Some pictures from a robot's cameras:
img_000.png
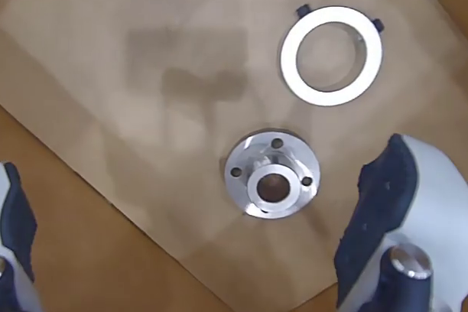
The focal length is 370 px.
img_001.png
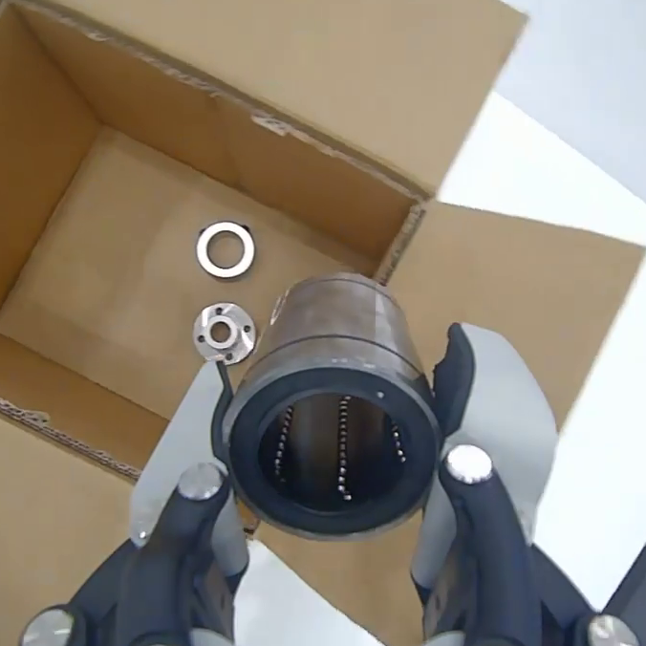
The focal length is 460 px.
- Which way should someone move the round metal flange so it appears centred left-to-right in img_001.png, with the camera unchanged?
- right
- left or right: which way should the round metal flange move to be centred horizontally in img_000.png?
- left
